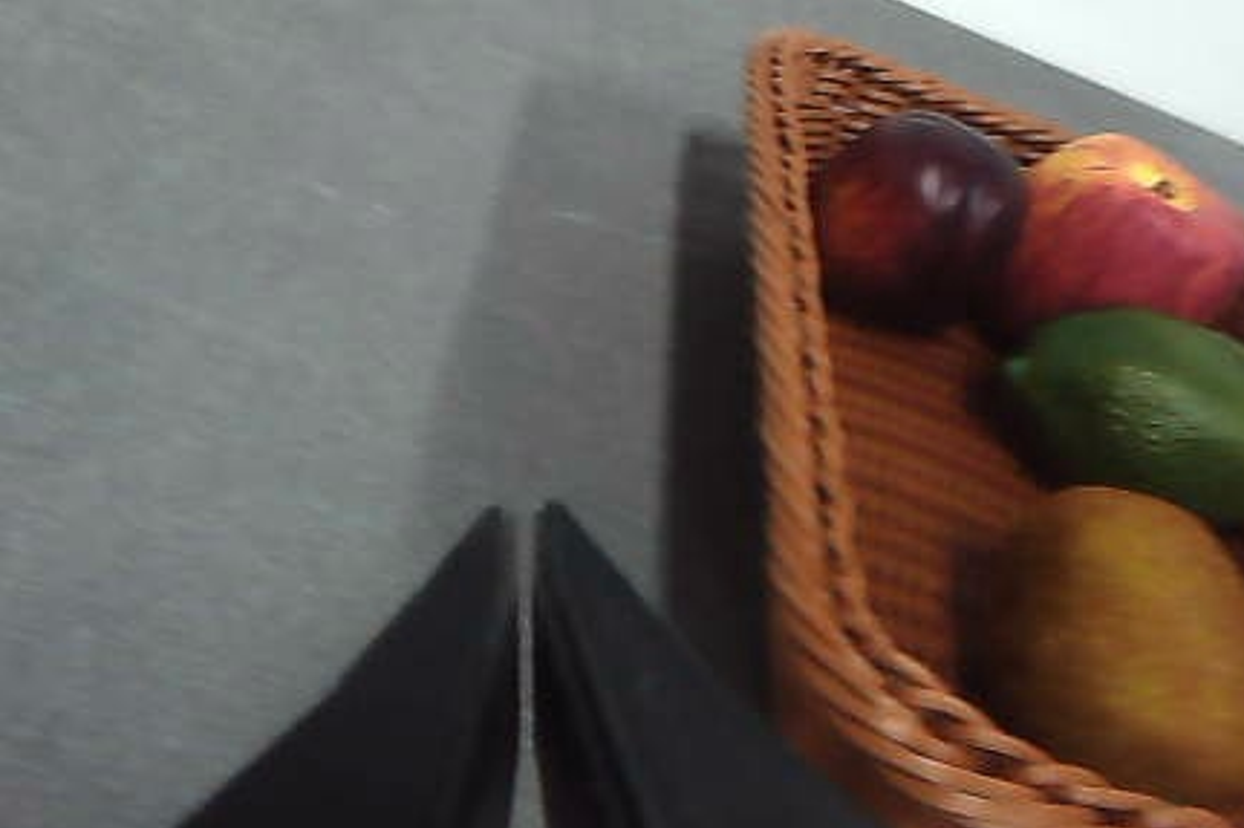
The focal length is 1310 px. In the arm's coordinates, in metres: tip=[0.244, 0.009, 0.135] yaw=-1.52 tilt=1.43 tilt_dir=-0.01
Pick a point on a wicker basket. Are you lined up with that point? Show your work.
Wicker basket: at (824, 520)
Where the gripper would land if lowered straight down: below the image
Error right in the image ~ 0.076 m
Error up in the image ~ 0.088 m
Image right, in the arm's axes = (cos(yaw), sin(yaw)) = (cos(-1.52), sin(-1.52)) = (0.051, -0.999)
Image up, in the arm's axes = (-sin(yaw), cos(yaw)) = (0.999, 0.051)
Move = error right * image right + error up * image up = 0.076 * (0.051, -0.999) + 0.088 * (0.999, 0.051) = (0.092, -0.071) m
New position = tip + move = (0.244, 0.009) + (0.092, -0.071) = (0.336, -0.062) m
Distance to move = sqrt(0.092**2 + (-0.071)**2) = 0.116 m
Lined up (within 0.02 m)? 0.116 >= 0.02, so no
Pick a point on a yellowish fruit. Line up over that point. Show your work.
Yellowish fruit: at (1138, 644)
Where the gripper would land if lowered straight down: below the image
Error right in the image ~ 0.148 m
Error up in the image ~ 0.090 m
Image right, in the arm's axes = (cos(yaw), sin(yaw)) = (cos(-1.52), sin(-1.52)) = (0.051, -0.999)
Image up, in the arm's axes = (-sin(yaw), cos(yaw)) = (0.999, 0.051)
Move = error right * image right + error up * image up = 0.148 * (0.051, -0.999) + 0.090 * (0.999, 0.051) = (0.097, -0.143) m
New position = tip + move = (0.244, 0.009) + (0.097, -0.143) = (0.341, -0.134) m
Distance to move = sqrt(0.097**2 + (-0.143)**2) = 0.173 m
Already lined up (within 0.02 m)? 0.173 >= 0.02, so no
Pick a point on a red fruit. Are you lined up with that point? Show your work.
Red fruit: at (1118, 238)
Where the gripper would land if lowered straight down: below the image
Error right in the image ~ 0.193 m
Error up in the image ~ 0.232 m
Image right, in the arm's axes = (cos(yaw), sin(yaw)) = (cos(-1.52), sin(-1.52)) = (0.051, -0.999)
Image up, in the arm's axes = (-sin(yaw), cos(yaw)) = (0.999, 0.051)
Move = error right * image right + error up * image up = 0.193 * (0.051, -0.999) + 0.232 * (0.999, 0.051) = (0.242, -0.181) m
New position = tip + move = (0.244, 0.009) + (0.242, -0.181) = (0.486, -0.172) m
Distance to move = sqrt(0.242**2 + (-0.181)**2) = 0.302 m
Lined up (within 0.02 m)? 0.302 >= 0.02, so no
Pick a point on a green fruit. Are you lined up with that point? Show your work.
Green fruit: at (1167, 411)
Where the gripper would land if lowered straight down: below the image
Error right in the image ~ 0.196 m
Error up in the image ~ 0.179 m
Image right, in the arm's axes = (cos(yaw), sin(yaw)) = (cos(-1.52), sin(-1.52)) = (0.051, -0.999)
Image up, in the arm's axes = (-sin(yaw), cos(yaw)) = (0.999, 0.051)
Move = error right * image right + error up * image up = 0.196 * (0.051, -0.999) + 0.179 * (0.999, 0.051) = (0.189, -0.187) m
New position = tip + move = (0.244, 0.009) + (0.189, -0.187) = (0.433, -0.178) m
Distance to move = sqrt(0.189**2 + (-0.187)**2) = 0.266 m
Lined up (within 0.02 m)? 0.266 >= 0.02, so no
